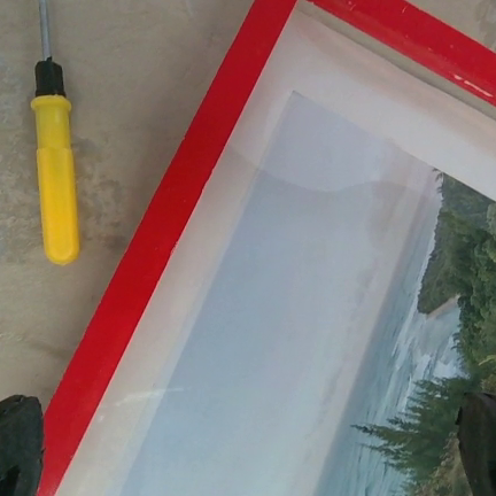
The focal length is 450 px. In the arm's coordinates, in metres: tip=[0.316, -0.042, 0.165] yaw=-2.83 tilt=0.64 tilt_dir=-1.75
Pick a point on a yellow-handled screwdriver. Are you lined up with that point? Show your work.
Yellow-handled screwdriver: at (51, 105)
Spot straight below the gripper: (157, 355)
Error right in the image ≈ -0.055 m
Error up in the image ≈ 0.124 m
Image right, in the arm's axes = (cos(yaw), sin(yaw)) = (cos(-2.83), sin(-2.83)) = (-0.952, -0.307)
Image up, in the arm's axes = (-sin(yaw), cos(yaw)) = (0.307, -0.952)
Move = error right × image right + error up × image up = -0.055 × (-0.952, -0.307) + 0.124 × (0.307, -0.952) = (0.090, -0.101) m
New position = tip + move = (0.316, -0.042) + (0.090, -0.101) = (0.406, -0.143) m
Length of the move = √(0.090² + (-0.101)²) = 0.135 m
Lined up (within 0.02 m)? 0.135 ≥ 0.02, so no
